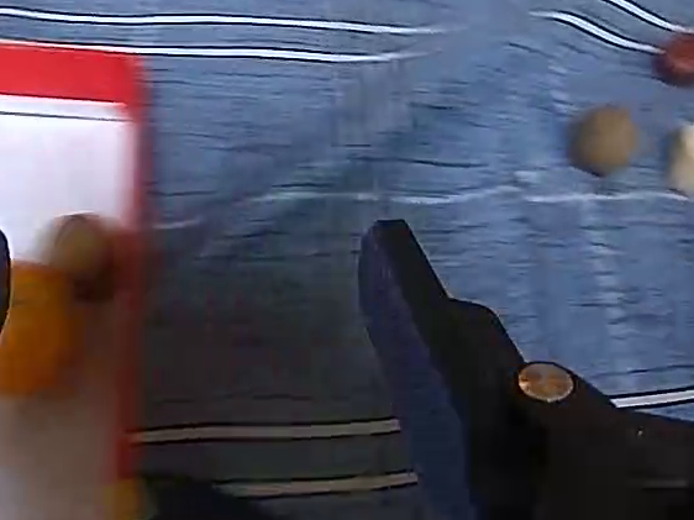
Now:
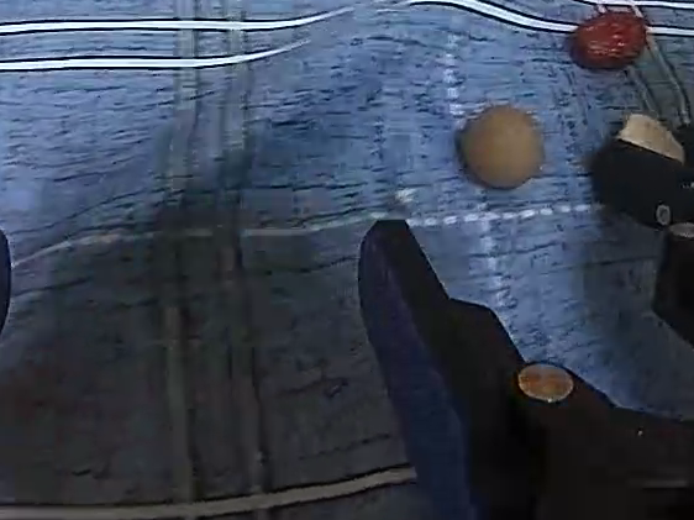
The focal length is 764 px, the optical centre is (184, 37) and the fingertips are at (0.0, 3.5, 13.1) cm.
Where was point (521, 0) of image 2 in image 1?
[616, 22]
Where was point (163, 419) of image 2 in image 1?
[340, 352]
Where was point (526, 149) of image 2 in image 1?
[622, 143]
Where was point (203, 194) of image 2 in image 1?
[364, 165]
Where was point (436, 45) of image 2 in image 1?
[549, 54]
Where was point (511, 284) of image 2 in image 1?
[612, 252]
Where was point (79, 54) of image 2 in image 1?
[248, 45]
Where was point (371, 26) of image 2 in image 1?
[496, 34]
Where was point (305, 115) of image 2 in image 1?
[447, 103]
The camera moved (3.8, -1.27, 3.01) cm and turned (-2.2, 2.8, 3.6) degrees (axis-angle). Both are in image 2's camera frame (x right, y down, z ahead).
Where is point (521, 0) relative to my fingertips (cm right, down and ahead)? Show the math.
Same point in image 1: (616, 22)
Lens distortion: too large to triangulate
Estimated depth ≈ 22.1 cm
Right of the camera ≈ 10.5 cm
Down from the camera ≈ -1.1 cm
Offset = (right, down, depth) - fingertips = (10.5, -1.1, 22.1) - (0.0, 3.5, 13.1) = (10.5, -4.6, 9.0) cm
Between the fingers? no
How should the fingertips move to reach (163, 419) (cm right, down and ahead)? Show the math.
Same point in image 1: (340, 352)
Lens distortion: too large to triangulate
Estimated depth ≈ 14.4 cm
Right of the camera ≈ -0.4 cm
Down from the camera ≈ 7.9 cm
Offset = (right, down, depth) - fingertips = (-0.4, 7.9, 14.4) - (0.0, 3.5, 13.1) = (-0.4, 4.4, 1.3) cm
Between the fingers? no
